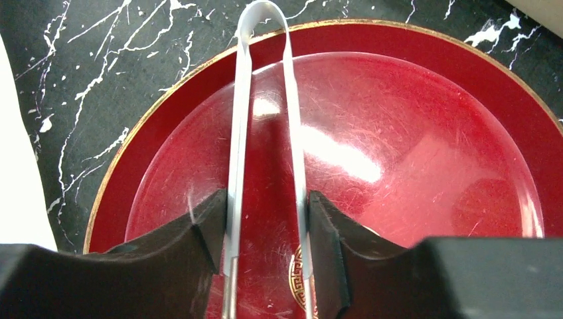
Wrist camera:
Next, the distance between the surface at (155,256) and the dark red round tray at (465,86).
The straight-line distance between the surface at (155,256) and the dark red round tray at (465,86) is 0.189 m.
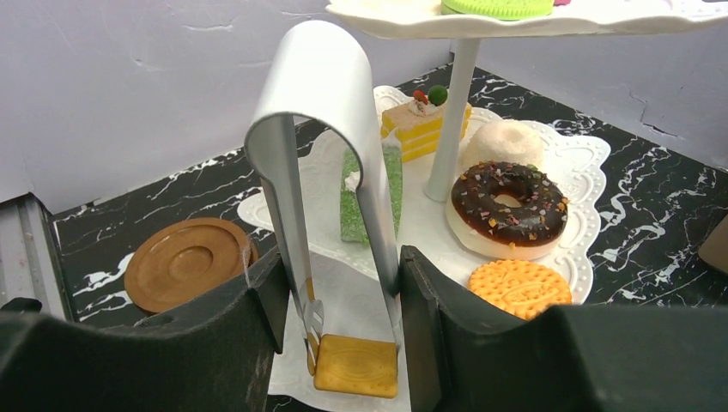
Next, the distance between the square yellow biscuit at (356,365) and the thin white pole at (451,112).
The straight-line distance between the square yellow biscuit at (356,365) and the thin white pole at (451,112) is 0.146 m.
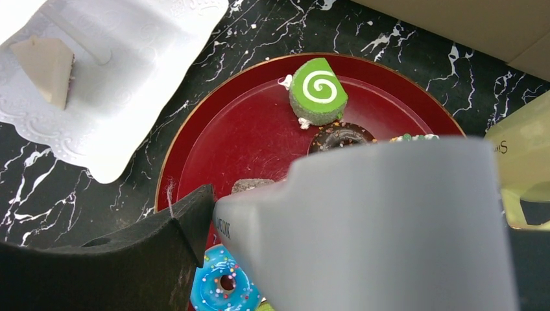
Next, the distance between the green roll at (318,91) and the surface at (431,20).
The straight-line distance between the green roll at (318,91) and the surface at (431,20) is 0.146 m.
